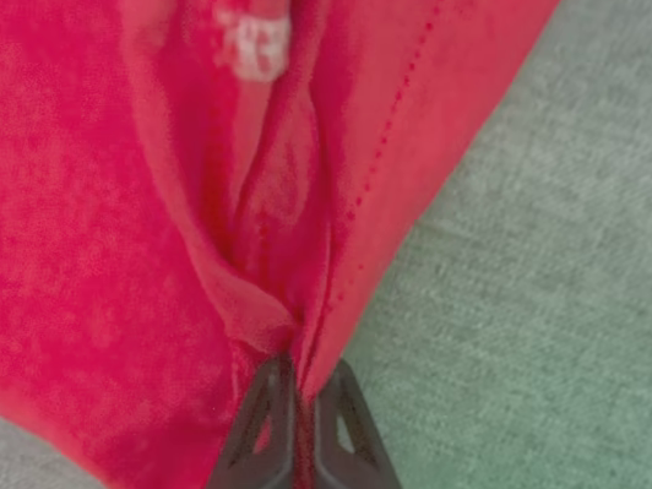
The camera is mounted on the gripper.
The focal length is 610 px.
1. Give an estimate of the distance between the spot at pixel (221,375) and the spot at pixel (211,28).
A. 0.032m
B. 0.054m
B.
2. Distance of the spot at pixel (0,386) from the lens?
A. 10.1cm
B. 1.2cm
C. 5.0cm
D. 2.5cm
A.
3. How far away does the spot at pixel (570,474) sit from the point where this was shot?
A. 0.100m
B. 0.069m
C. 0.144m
A.
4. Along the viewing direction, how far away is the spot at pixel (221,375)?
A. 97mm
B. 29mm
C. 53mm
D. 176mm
A.
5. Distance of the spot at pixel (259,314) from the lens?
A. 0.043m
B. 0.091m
B.
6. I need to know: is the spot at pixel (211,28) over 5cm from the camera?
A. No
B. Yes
B.
